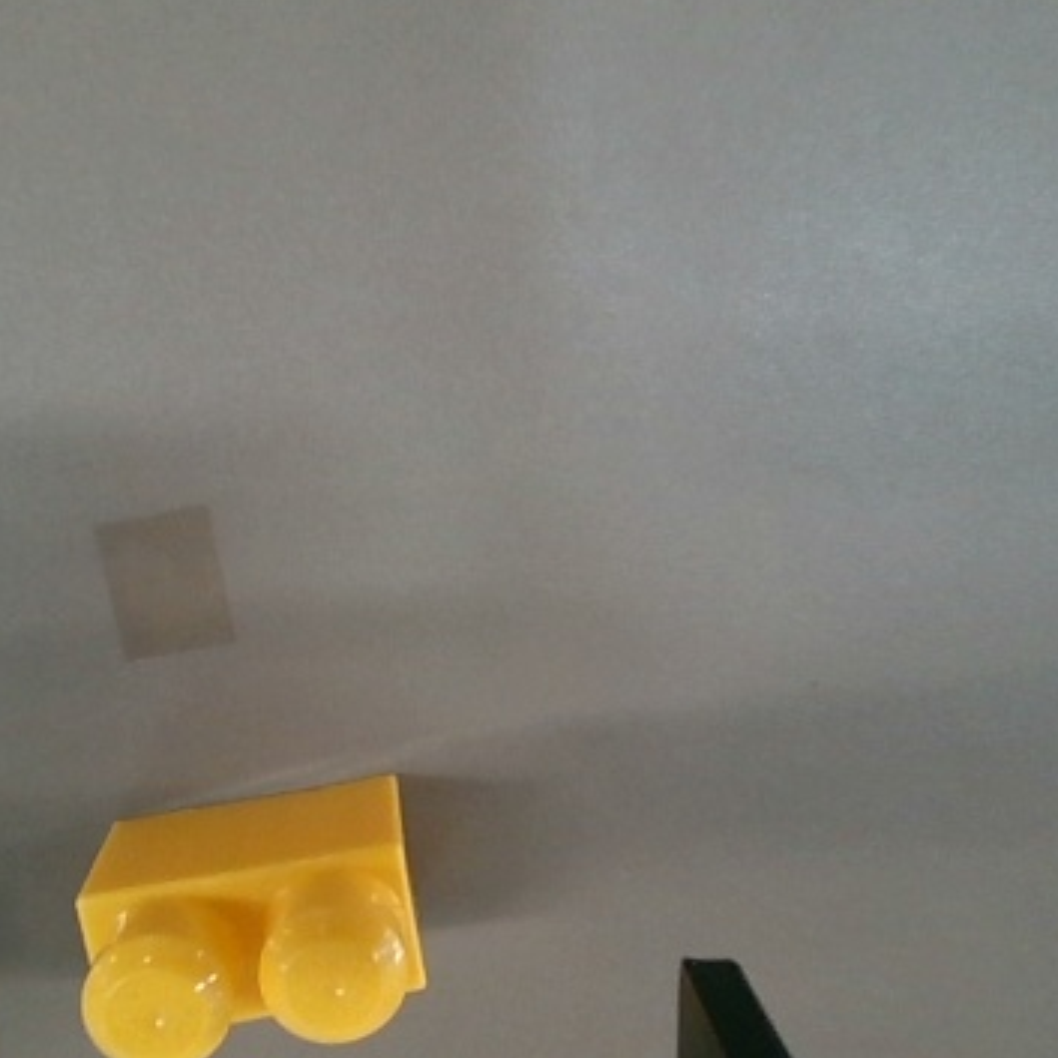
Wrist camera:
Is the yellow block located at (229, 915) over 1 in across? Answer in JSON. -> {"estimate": true}
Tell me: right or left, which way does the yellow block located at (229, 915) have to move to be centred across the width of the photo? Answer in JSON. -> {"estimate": "right"}
